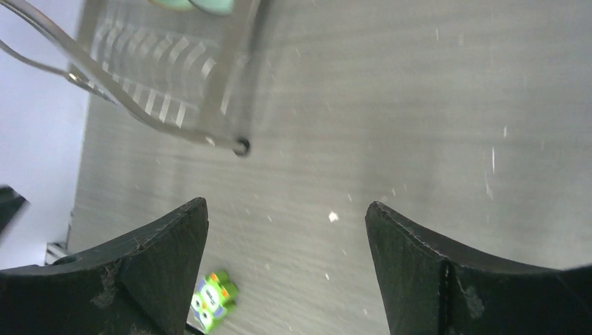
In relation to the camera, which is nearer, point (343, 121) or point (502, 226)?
point (502, 226)

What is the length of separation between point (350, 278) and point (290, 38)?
11.16 inches

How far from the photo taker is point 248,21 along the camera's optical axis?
366 millimetres

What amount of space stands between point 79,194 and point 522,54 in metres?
0.75

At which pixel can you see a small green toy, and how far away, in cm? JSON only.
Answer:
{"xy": [213, 300], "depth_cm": 37.3}

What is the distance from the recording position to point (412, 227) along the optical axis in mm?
105

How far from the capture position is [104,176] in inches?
22.50

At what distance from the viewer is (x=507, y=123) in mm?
245

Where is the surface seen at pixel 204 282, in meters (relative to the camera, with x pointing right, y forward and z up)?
(-0.111, 0.383, -0.141)

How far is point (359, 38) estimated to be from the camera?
1.049ft

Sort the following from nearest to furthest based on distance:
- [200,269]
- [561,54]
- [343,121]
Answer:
1. [561,54]
2. [343,121]
3. [200,269]

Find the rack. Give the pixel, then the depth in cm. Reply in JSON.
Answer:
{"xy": [160, 84], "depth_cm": 48.3}

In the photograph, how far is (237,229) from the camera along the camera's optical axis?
0.39 m

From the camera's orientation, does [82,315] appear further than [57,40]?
No

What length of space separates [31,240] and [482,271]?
0.85m

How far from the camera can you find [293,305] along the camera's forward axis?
1.097 feet

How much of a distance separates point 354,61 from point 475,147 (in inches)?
5.79

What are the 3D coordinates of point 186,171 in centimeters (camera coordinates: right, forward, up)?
(-15.6, 44.7, 0.0)

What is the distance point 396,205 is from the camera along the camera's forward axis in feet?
0.94
